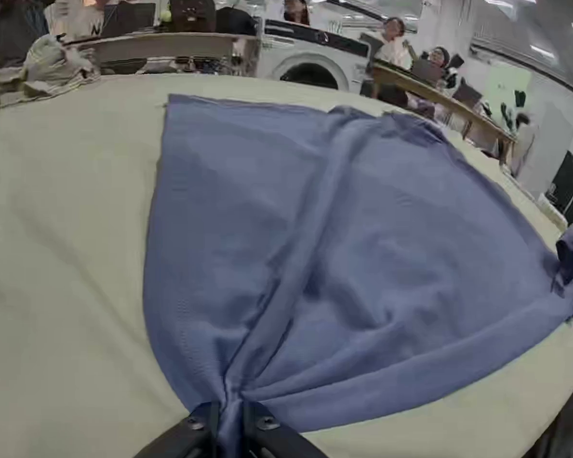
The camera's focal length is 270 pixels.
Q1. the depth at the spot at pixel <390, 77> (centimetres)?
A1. 142.4 centimetres.

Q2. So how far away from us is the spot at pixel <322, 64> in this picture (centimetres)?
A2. 133.3 centimetres.

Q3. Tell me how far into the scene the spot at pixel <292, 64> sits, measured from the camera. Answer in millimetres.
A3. 1312 millimetres.

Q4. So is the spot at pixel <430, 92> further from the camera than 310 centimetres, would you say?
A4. No.

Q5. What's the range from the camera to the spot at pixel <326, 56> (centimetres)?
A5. 130.6 centimetres.

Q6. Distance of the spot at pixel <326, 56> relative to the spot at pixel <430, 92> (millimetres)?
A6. 718 millimetres.

